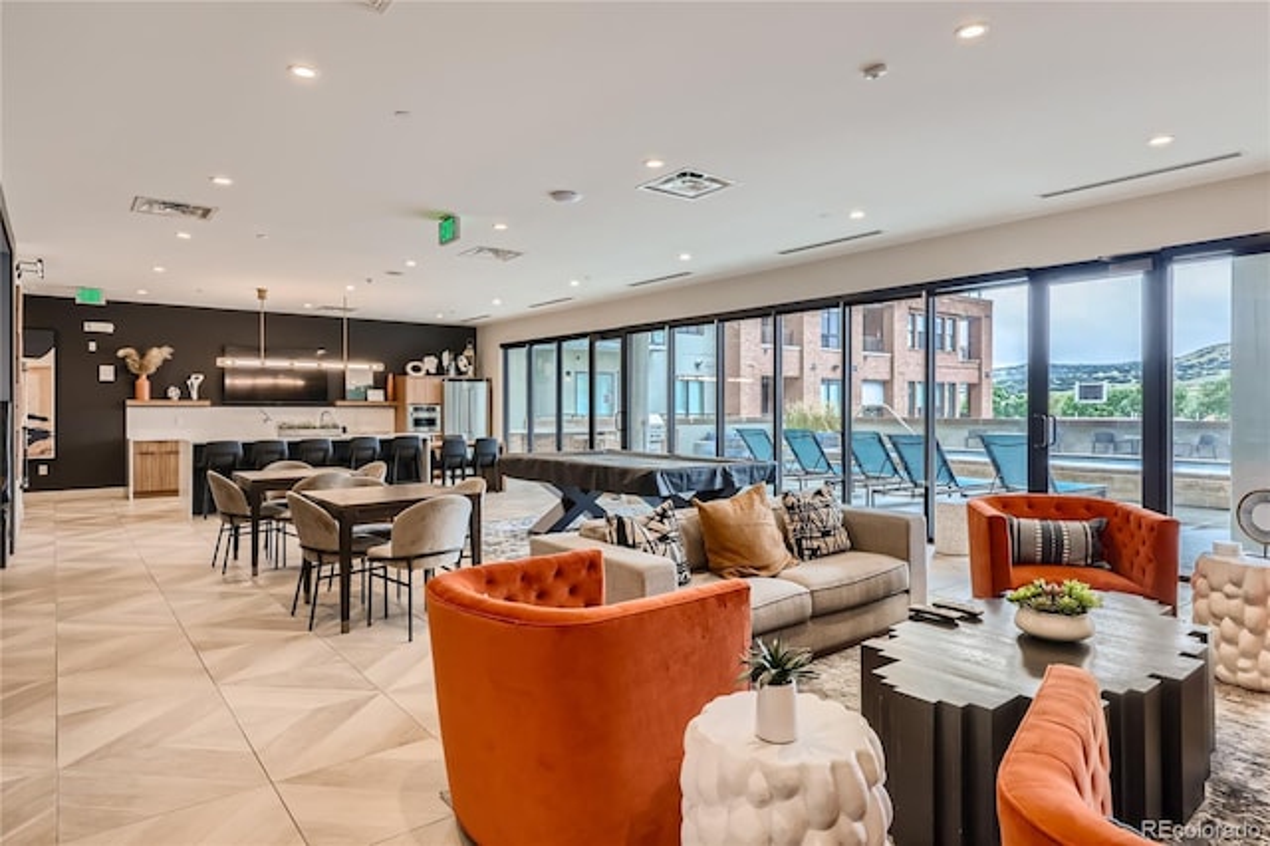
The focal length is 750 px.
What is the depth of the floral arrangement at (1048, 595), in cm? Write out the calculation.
Edges: (1006, 596), (1100, 598)
True size: about 35.5 cm
Size in the image = sqrt((1100 - 1006)^2 + (598 - 596)^2) = 94 px
Distance from the camera = focal length * true size / size in the image = 750 * 35.5 / 94 = 283.2 cm
